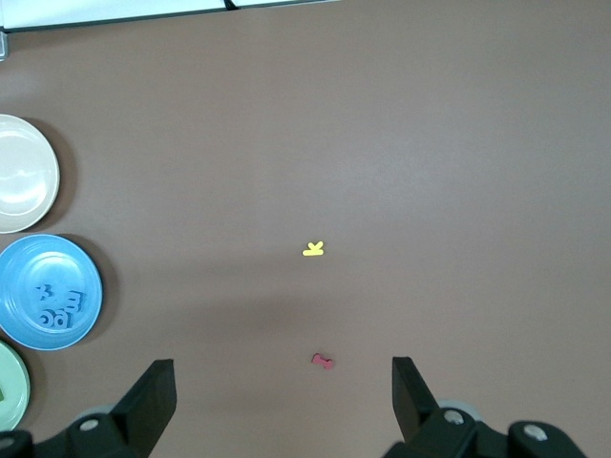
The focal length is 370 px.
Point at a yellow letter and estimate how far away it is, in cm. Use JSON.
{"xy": [313, 250], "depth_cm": 60.9}
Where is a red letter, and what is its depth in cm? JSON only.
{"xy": [324, 362], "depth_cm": 61.4}
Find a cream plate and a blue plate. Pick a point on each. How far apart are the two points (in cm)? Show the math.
Cream plate: pixel (24, 171), depth ~ 63.3 cm
Blue plate: pixel (38, 262), depth ~ 63.9 cm
Gap in the image plane ~ 16.1 cm
Depth gap = 63.9 - 63.3 = 0.6 cm
Total distance = sqrt(gap in the image plane**2 + depth gap**2) = sqrt(16.1**2 + 0.6**2) = 16.1 cm
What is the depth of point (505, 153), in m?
0.584
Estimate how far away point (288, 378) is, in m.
0.626
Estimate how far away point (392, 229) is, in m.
0.602
